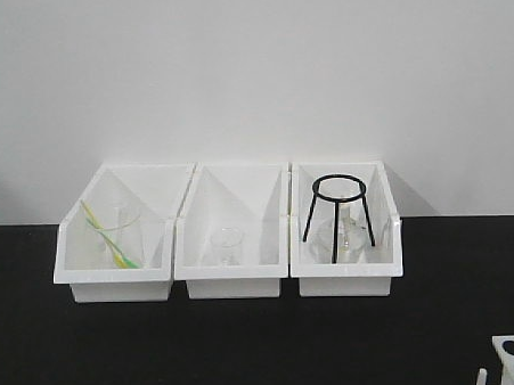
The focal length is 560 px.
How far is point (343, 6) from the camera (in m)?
0.85
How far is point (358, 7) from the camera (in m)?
0.85
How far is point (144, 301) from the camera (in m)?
0.80
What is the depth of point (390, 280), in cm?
77.6
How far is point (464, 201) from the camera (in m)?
0.99
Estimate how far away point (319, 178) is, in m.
0.94
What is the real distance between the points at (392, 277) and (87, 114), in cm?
55.0
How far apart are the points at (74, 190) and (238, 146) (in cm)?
29.8
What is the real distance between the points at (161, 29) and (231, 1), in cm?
11.7
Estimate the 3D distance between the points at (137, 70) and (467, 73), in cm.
52.2
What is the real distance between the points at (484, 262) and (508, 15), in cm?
38.6
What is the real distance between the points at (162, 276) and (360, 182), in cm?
36.2
